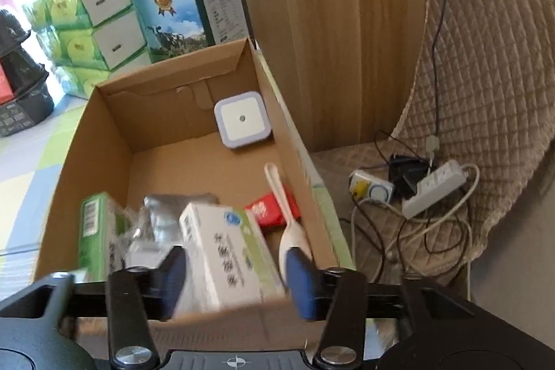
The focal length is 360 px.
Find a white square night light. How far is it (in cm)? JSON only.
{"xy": [242, 120], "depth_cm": 46.3}
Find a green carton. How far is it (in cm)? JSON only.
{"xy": [99, 226], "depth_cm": 31.8}
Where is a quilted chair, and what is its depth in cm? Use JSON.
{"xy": [507, 91], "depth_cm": 49.5}
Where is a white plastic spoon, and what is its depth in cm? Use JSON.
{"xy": [286, 217], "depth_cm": 35.8}
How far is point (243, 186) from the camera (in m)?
0.44
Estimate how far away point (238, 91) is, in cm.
46.7
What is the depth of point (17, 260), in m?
0.43
